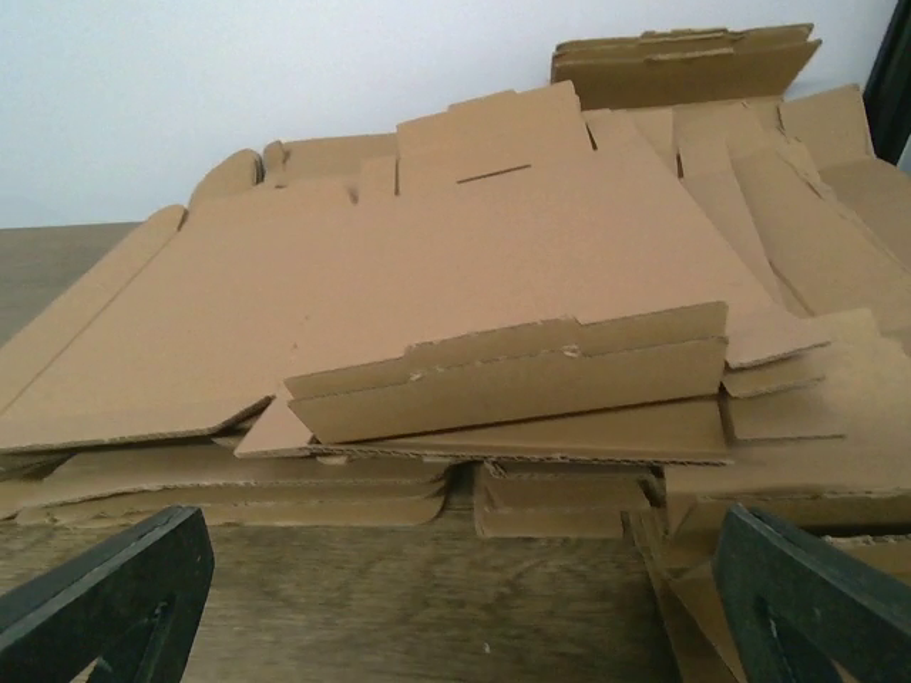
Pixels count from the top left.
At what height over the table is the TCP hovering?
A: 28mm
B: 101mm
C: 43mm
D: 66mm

B

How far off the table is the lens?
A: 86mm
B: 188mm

B

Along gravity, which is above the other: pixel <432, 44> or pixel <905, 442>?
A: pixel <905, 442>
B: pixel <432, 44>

B

